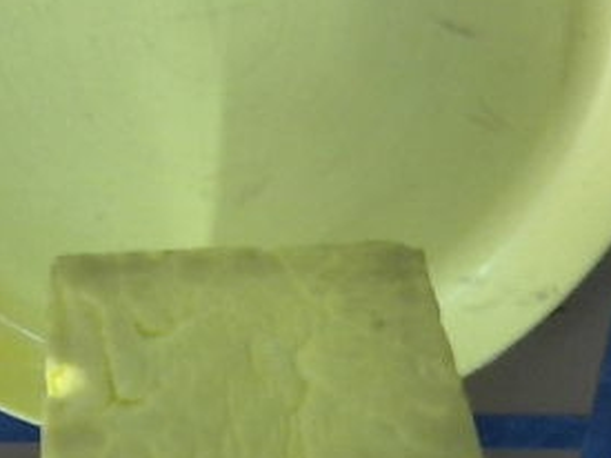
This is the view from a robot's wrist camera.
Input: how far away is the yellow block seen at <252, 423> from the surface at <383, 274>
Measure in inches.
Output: 1.4
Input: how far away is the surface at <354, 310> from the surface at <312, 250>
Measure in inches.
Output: 0.6
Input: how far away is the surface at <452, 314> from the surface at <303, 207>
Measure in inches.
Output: 1.6
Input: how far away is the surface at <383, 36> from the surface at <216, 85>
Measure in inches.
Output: 1.4
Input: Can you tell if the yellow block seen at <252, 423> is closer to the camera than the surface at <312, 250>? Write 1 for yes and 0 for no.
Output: 1
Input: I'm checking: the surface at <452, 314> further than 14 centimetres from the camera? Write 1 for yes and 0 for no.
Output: 1
